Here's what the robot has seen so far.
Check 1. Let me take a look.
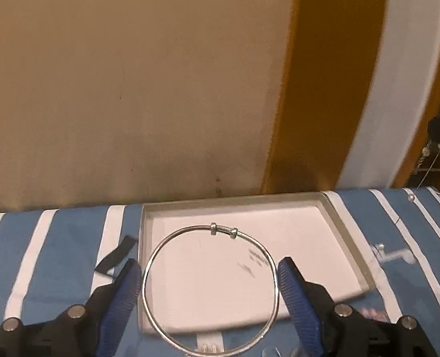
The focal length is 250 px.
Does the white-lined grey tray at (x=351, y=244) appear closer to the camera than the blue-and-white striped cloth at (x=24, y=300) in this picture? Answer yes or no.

no

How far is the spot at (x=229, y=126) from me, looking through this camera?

Roughly 37.6 cm.

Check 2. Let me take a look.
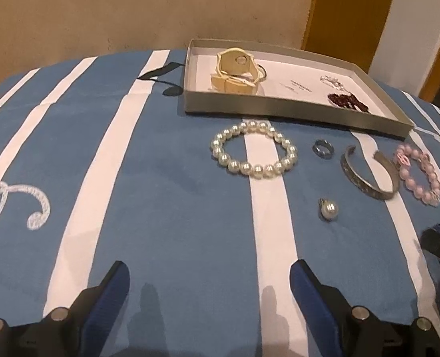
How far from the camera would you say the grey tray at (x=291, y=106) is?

23.7 cm.

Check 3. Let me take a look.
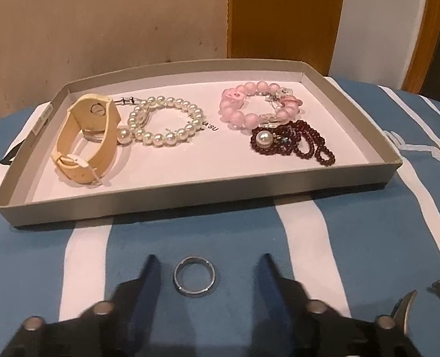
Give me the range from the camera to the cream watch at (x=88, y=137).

Roughly 19.7 cm from the viewpoint.

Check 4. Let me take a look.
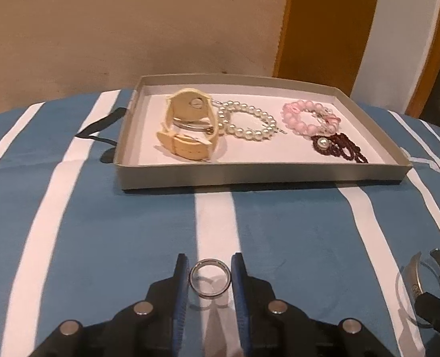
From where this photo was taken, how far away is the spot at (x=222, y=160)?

Estimated at 21.8 cm.

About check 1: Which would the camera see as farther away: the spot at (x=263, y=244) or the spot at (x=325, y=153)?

The spot at (x=325, y=153) is the more distant one.

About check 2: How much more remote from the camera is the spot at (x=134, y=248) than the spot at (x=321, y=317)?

Roughly 6.9 cm farther from the camera.

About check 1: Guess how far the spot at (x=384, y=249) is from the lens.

Estimated at 35.2 cm.

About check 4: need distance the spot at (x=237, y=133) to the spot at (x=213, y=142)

Close to 4.4 cm.

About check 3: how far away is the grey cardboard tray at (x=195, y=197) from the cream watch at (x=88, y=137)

Straight line: 13.0 cm.

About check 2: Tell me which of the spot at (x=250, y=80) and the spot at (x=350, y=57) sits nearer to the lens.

The spot at (x=250, y=80) is closer.

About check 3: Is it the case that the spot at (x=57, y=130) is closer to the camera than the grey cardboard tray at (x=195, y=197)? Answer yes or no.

no

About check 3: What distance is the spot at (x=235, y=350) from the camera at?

About 9.4 cm from the camera.

